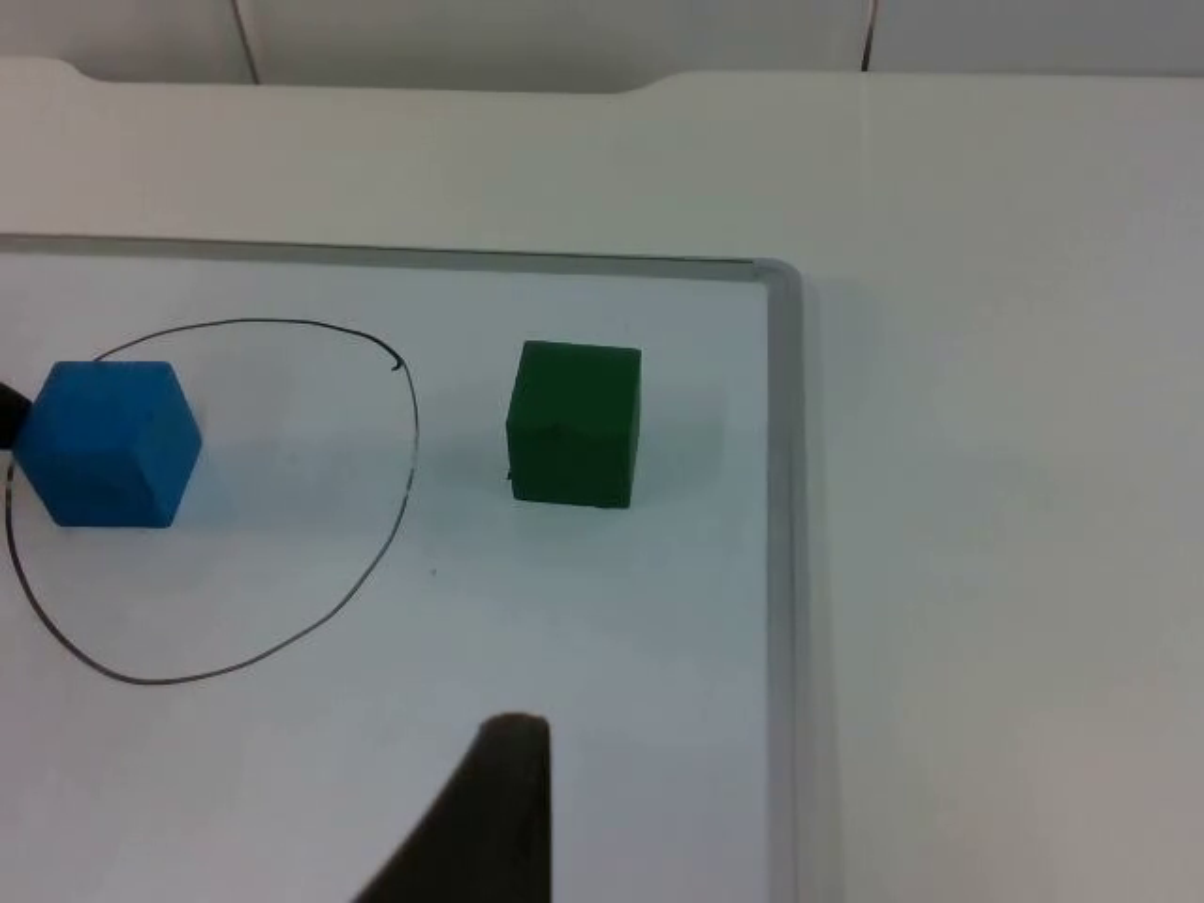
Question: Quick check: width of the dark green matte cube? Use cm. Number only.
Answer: 5.2

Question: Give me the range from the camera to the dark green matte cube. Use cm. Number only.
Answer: 44.9

